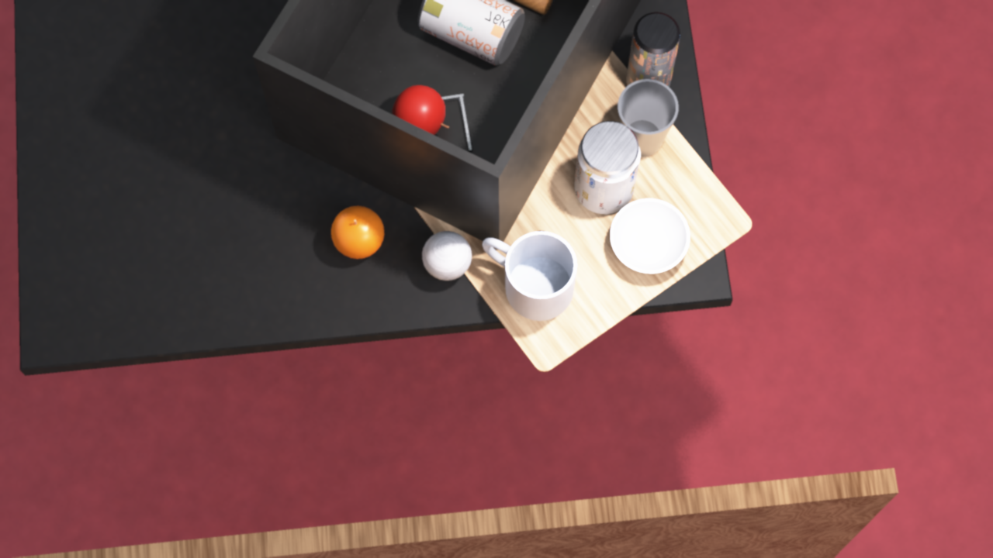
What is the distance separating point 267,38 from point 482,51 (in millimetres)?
294

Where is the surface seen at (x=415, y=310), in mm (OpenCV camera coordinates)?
(-94, 36, 2056)

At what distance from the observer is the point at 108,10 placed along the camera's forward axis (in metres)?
2.184

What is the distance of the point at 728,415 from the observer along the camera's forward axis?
2725mm

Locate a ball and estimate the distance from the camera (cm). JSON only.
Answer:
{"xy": [447, 255], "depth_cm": 201.6}

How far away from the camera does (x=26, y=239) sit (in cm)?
208.7

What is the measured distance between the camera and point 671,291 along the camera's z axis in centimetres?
206.2

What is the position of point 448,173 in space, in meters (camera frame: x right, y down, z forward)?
(-0.053, -0.115, 1.934)

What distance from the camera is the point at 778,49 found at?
2.925m

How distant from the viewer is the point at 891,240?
110.87 inches

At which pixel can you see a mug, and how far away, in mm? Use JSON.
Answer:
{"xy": [537, 273], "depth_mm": 2063}

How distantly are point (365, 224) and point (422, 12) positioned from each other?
272 millimetres

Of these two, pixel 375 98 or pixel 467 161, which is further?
pixel 375 98

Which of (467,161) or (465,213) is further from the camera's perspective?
(465,213)

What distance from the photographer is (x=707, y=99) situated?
2.897 metres

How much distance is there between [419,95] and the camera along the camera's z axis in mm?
2068

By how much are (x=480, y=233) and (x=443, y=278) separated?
0.072m

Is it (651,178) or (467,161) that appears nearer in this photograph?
(467,161)

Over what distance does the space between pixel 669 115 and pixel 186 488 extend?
104.5 cm
